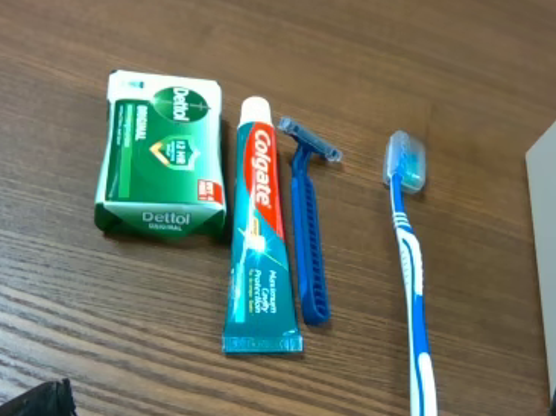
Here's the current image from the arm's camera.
the green-and-white Dettol soap pack at pixel (158,187), width
(Unit: cm) Leave out the unit.
=> 5
Quick one: the toothbrush at pixel (406,148) or the green-and-white Dettol soap pack at pixel (158,187), which is farther out from the camera?
=> toothbrush
